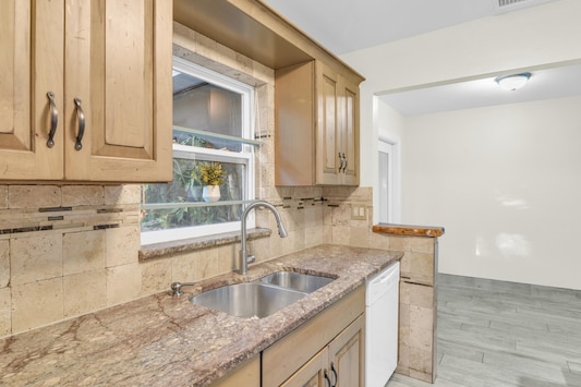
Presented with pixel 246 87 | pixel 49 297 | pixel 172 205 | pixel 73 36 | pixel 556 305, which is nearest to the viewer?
pixel 73 36

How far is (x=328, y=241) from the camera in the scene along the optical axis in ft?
9.11

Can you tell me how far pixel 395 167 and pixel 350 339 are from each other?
3456 millimetres

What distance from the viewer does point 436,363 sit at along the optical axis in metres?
2.48

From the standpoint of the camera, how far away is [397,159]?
185 inches

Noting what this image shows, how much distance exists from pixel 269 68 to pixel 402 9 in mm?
907

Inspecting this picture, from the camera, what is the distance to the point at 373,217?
263 cm

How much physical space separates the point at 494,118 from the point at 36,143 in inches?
194

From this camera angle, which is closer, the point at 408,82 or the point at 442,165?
the point at 408,82

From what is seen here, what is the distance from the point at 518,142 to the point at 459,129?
68 centimetres

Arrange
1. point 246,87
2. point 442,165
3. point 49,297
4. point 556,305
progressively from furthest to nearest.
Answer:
point 442,165, point 556,305, point 246,87, point 49,297

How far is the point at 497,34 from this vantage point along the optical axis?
2.18 meters

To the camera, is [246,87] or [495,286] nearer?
[246,87]

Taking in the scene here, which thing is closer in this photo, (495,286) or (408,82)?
(408,82)

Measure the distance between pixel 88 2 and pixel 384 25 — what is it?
196cm

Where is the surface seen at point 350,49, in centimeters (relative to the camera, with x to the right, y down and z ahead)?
(48, -117, 265)

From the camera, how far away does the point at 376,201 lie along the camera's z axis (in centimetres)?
273

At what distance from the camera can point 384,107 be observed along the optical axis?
4.15 metres

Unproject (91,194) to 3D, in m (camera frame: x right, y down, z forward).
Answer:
(-0.75, 0.00, 1.18)

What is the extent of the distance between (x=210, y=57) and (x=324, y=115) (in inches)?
31.8

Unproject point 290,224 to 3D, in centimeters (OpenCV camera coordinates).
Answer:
(-1, 22, 236)

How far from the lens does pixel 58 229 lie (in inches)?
42.6

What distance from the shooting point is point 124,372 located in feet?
2.66
